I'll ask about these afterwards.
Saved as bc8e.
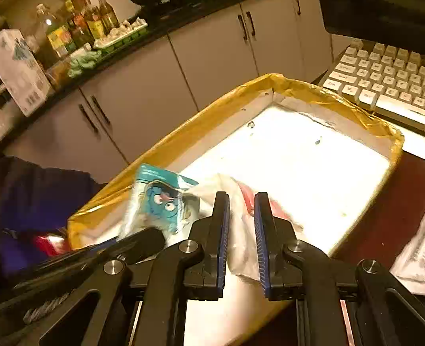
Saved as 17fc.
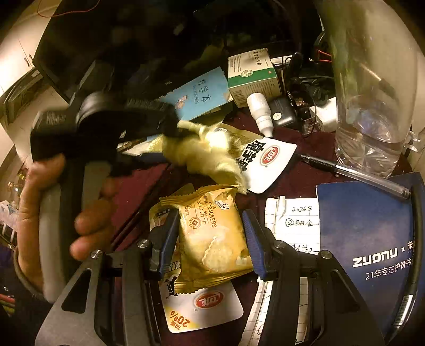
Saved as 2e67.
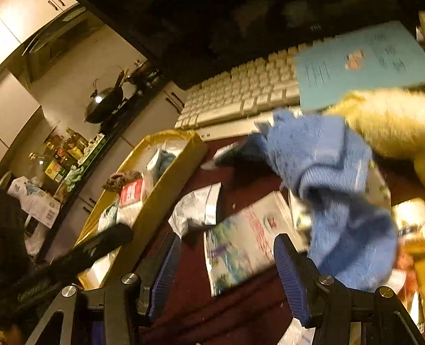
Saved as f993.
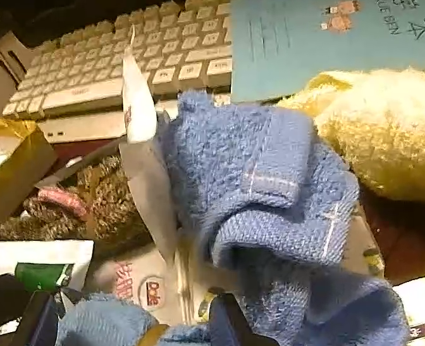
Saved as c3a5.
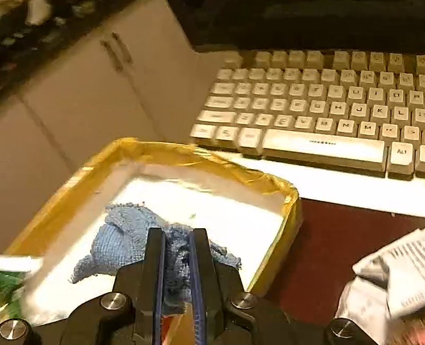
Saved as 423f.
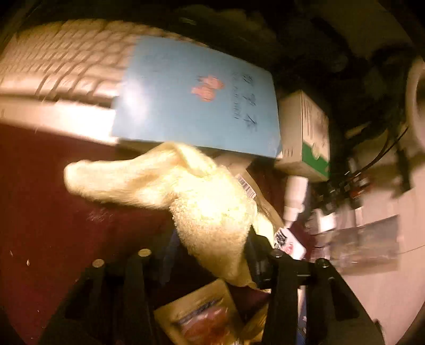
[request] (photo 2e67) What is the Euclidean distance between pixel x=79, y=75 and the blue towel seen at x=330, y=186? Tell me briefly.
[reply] Best guess: 179 cm.
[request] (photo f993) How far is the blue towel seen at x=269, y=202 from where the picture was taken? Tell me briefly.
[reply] Around 10 cm.
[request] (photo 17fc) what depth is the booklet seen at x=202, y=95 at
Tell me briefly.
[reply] About 26 cm from the camera.
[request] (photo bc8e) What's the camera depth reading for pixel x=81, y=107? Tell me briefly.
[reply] I'd estimate 77 cm.
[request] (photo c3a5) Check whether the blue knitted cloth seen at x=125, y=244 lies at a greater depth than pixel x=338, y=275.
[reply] Nope
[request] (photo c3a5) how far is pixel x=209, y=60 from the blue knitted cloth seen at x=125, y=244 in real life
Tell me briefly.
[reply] Estimated: 150 cm.
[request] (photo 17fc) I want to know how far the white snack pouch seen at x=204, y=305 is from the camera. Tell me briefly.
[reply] 10 cm.
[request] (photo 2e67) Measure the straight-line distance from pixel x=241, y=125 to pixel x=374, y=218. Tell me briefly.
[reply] Estimated: 25 cm.
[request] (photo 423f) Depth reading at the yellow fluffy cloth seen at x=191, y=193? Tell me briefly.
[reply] Roughly 10 cm from the viewpoint.
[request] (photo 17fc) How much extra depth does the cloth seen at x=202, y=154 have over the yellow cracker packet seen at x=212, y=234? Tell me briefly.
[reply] Approximately 5 cm.
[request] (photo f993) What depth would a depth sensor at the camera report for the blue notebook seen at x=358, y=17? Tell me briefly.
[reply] The depth is 23 cm.
